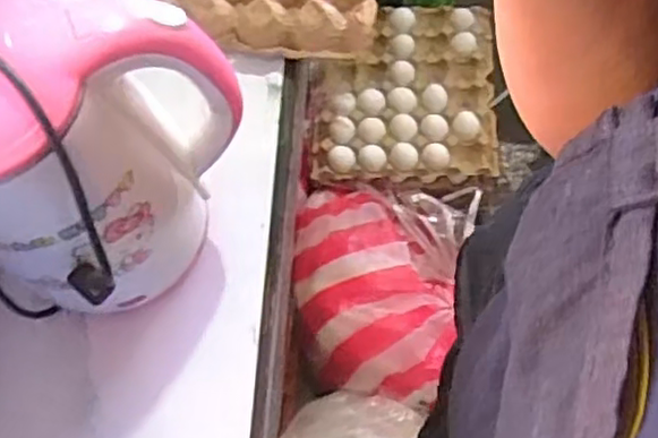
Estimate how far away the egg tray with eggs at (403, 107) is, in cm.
118.0
